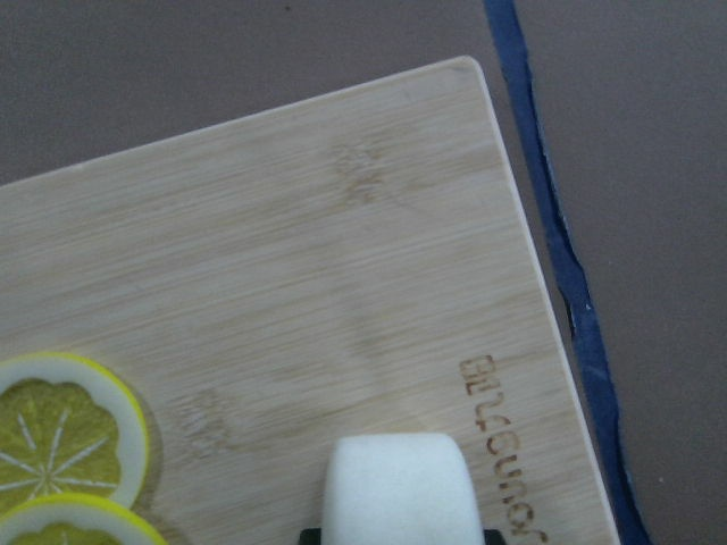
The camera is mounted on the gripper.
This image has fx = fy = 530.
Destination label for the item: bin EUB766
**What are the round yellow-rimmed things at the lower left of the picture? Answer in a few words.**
Lemon slices, possibly artificial

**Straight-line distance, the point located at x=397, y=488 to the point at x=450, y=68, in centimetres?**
11.7

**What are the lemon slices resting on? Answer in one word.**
Board

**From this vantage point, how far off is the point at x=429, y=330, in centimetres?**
15.1

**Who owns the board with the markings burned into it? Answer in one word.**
Unknown

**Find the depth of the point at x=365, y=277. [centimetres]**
15.2

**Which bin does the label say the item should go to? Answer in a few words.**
Bin EUB766

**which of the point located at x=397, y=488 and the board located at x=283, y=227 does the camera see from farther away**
board

